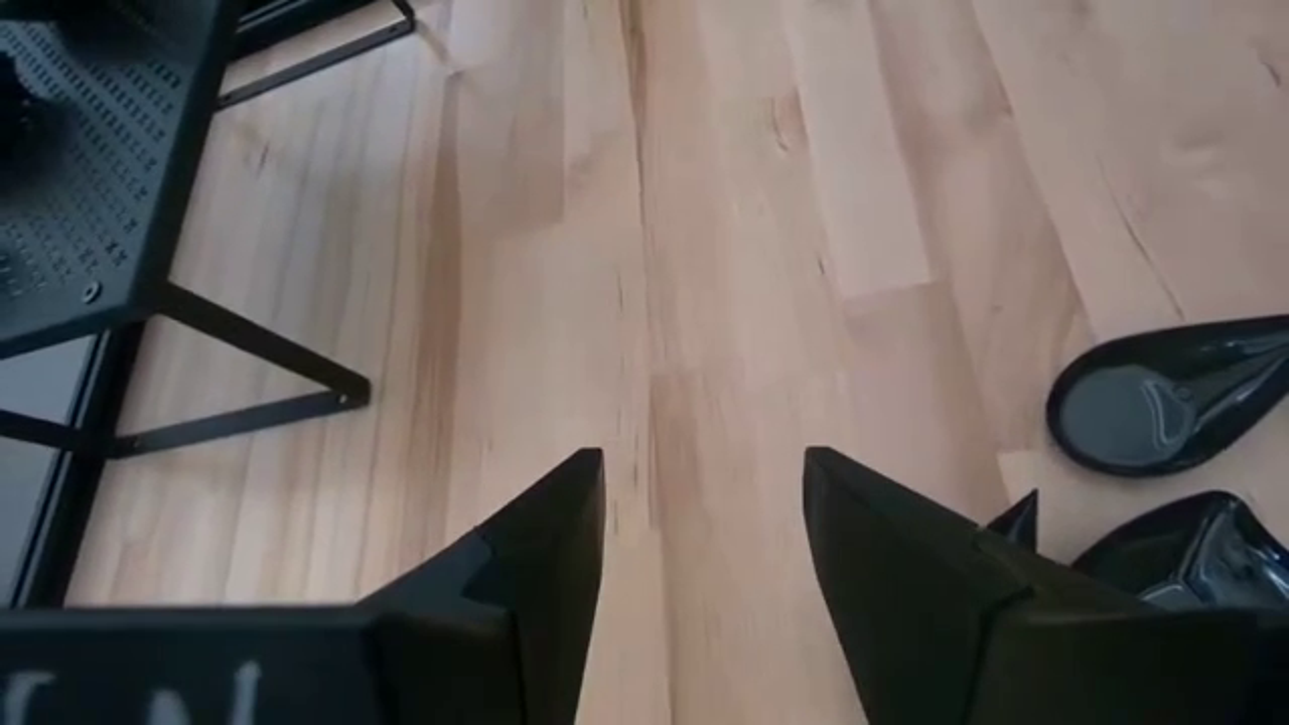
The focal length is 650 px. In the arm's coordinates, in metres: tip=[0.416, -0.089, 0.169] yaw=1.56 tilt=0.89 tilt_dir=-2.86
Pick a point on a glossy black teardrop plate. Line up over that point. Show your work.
Glossy black teardrop plate: at (1157, 399)
Going straight down, the gripper lands at: (823, 613)
Gap right in the picture ≈ 0.126 m
Gap up in the picture ≈ 0.063 m
Picture right, in the arm's axes = (cos(yaw), sin(yaw)) = (cos(1.56), sin(1.56)) = (0.011, 1.000)
Picture up, in the arm's axes = (-sin(yaw), cos(yaw)) = (-1.000, 0.011)
Move = gap right * picture right + gap up * picture up = 0.126 * (0.011, 1.000) + 0.063 * (-1.000, 0.011) = (-0.062, 0.127) m
New position = tip + move = (0.416, -0.089) + (-0.062, 0.127) = (0.354, 0.038) m
Length of the move = sqrt((-0.062)^2 + 0.127^2) = 0.141 m
Lined up already (within 0.02 m)? 0.141 >= 0.02, so no
